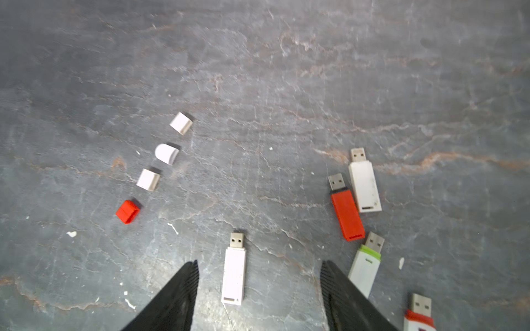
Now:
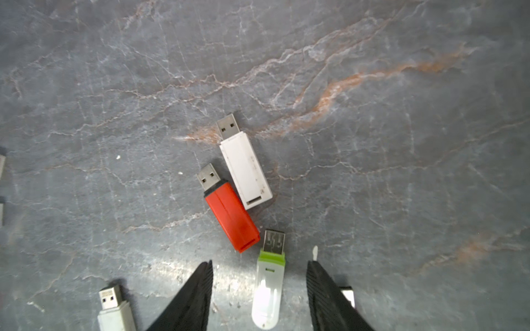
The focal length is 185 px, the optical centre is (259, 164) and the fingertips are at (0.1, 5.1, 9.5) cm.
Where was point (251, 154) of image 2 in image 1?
[373, 177]
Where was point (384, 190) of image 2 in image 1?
[462, 234]
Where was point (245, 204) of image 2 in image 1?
[360, 208]
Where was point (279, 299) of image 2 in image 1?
[371, 285]
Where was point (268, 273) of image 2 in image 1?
[366, 263]
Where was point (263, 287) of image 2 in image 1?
[360, 273]
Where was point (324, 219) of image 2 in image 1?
[413, 240]
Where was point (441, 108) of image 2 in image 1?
[513, 193]
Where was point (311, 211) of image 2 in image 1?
[404, 231]
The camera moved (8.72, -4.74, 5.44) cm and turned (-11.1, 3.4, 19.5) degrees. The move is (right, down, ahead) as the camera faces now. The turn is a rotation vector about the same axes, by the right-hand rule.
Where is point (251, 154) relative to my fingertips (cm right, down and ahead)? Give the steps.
Match in image 1: (373, 177)
Lens distortion: small
With the camera's turn undone = (373, 177) rotated by (11.1, -3.4, -19.5) degrees = (353, 105)
Shift in x = 353 - 251 = 102 px
Pixels from centre = 353 - 259 = 94 px
Depth = (focal length × move right - pixels from centre × move ahead) / shift = (185 × 8.72 - 94 × 5.44) / 102 = (1613.2 - 511.36) / 102 = 1101.84 / 102 = 10.8 cm
Right of the camera = (x - centre x) × depth / focal length = (251 - 259) × 10.8 / 185 = -0.5 cm
Down from the camera = (y - centre y) × depth / focal length = (154 - 164) × 10.8 / 185 = -0.6 cm
Offset = (right, down, depth) - fingertips = (-0.5, -0.6, 10.8) - (0.1, 5.1, 9.5) = (-0.6, -5.7, 1.3) cm
Would closing now pinch that exact spot? no
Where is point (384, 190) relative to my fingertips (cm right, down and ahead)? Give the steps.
Match in image 1: (462, 234)
Lens distortion: small, but non-square pixels can throw off triangulation
Depth ≈ 10.8 cm
Right of the camera = (x - centre x) × depth / focal length = (384 - 259) × 10.8 / 185 = 7.3 cm
Down from the camera = (y - centre y) × depth / focal length = (190 - 164) × 10.8 / 185 = 1.5 cm
Offset = (right, down, depth) - fingertips = (7.3, 1.5, 10.8) - (0.1, 5.1, 9.5) = (7.2, -3.6, 1.3) cm
Would closing now pinch that exact spot? no
